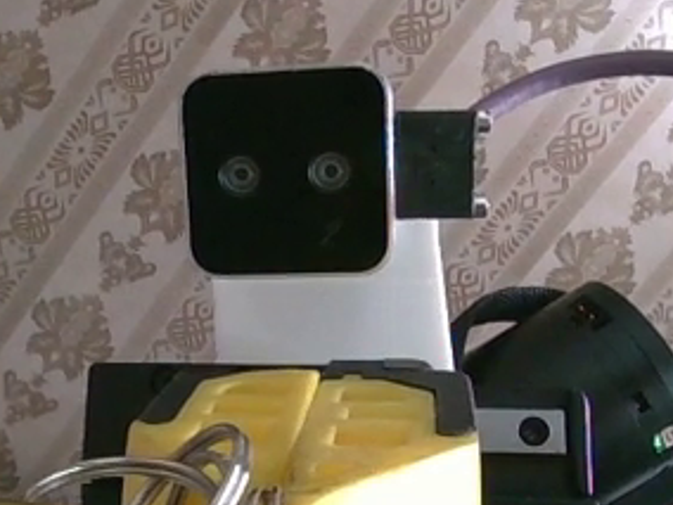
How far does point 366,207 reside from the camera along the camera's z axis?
0.188 meters

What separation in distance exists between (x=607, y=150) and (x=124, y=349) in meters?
0.380

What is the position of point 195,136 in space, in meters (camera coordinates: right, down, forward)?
(-0.029, -0.024, 0.187)

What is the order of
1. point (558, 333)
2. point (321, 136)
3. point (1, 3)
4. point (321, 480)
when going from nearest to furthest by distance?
point (321, 480) < point (321, 136) < point (558, 333) < point (1, 3)

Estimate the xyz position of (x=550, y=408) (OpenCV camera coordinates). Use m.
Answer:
(0.043, 0.032, 0.190)

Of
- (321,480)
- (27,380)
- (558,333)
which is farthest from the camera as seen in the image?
(27,380)

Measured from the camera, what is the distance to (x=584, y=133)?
674mm

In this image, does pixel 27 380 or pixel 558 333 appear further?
pixel 27 380

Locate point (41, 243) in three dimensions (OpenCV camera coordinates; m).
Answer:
(-0.218, -0.007, 0.664)

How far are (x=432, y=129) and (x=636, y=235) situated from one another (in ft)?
1.767

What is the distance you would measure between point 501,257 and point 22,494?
0.414 meters

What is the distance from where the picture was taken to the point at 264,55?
64.5 centimetres

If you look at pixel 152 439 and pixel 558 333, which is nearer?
pixel 152 439

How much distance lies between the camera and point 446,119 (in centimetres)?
19.3

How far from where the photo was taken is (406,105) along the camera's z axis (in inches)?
26.01

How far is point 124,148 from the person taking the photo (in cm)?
65.3

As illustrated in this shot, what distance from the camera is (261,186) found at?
0.617 ft

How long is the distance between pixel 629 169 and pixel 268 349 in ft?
1.769

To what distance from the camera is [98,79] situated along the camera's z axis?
64.1cm

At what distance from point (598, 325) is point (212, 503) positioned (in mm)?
173

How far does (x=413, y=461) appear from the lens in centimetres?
11.7

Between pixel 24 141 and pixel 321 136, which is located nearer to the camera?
pixel 321 136

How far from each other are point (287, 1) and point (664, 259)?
33.0 centimetres
